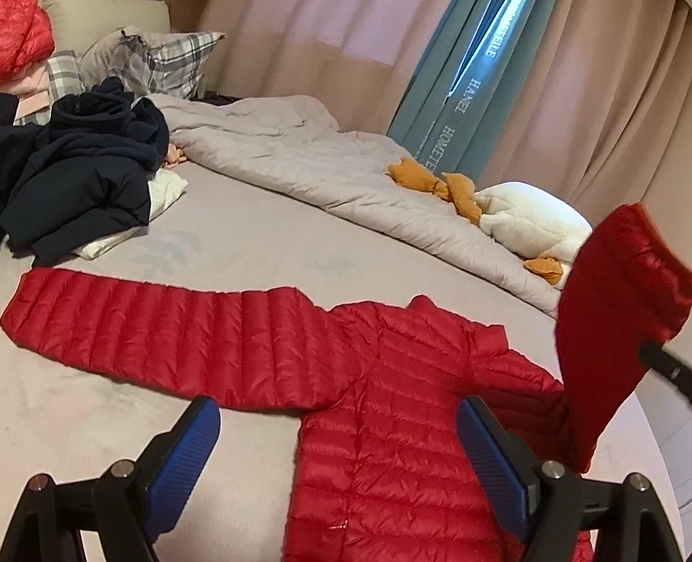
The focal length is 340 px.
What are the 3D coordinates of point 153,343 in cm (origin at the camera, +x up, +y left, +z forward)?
(-6.0, 19.7, 29.9)

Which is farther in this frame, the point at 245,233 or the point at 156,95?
the point at 156,95

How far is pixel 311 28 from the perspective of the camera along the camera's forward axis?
1.150 metres

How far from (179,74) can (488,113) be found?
1.210m

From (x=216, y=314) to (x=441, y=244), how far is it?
1.889ft

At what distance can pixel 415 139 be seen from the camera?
1355 millimetres

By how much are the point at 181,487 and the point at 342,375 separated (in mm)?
289

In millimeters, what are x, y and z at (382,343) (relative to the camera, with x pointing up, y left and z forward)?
(-80, -47, 430)

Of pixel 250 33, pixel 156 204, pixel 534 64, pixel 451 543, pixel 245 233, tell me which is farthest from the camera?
pixel 250 33

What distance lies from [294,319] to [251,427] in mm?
129

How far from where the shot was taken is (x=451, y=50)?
109.4 cm

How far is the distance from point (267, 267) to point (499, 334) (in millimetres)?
400

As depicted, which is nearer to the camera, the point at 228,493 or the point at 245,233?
the point at 228,493

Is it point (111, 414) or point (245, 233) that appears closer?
point (111, 414)

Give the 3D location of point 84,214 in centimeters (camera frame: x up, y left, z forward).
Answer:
(10.6, 37.1, 36.7)

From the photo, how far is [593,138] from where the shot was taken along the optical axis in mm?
1133

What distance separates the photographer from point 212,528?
0.197m

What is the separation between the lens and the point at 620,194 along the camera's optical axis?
1.234 meters

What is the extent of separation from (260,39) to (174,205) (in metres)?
1.120

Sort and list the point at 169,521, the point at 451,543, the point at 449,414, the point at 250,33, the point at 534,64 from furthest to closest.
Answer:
the point at 250,33 > the point at 534,64 > the point at 449,414 > the point at 451,543 > the point at 169,521

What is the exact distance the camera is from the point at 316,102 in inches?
51.62

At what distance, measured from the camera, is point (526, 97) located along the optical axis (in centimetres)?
112.5

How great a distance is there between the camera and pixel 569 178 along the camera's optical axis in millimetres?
1274
